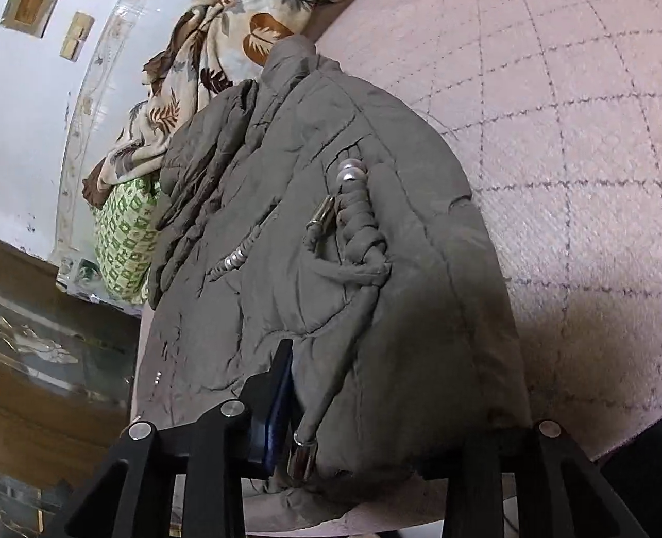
Q: Guess how far the spot at (157, 216) is from the lens.
(A) 198.2cm (B) 45.9cm (C) 95.3cm
A: B
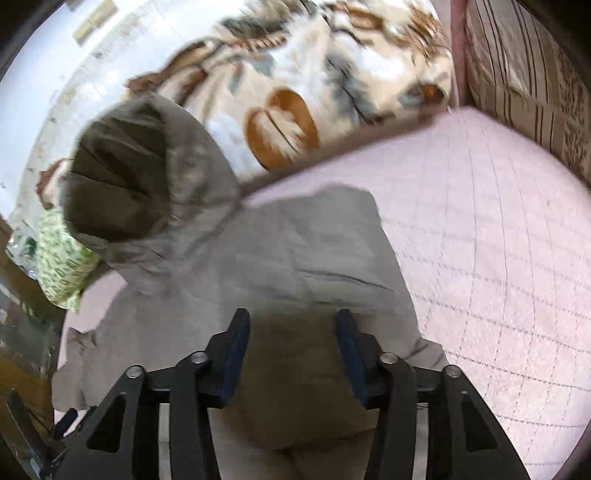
Q: Guess how far the spot at (198, 250) is from the lens.
(A) 19.3cm (B) 28.2cm (C) 13.3cm (D) 41.0cm
A: B
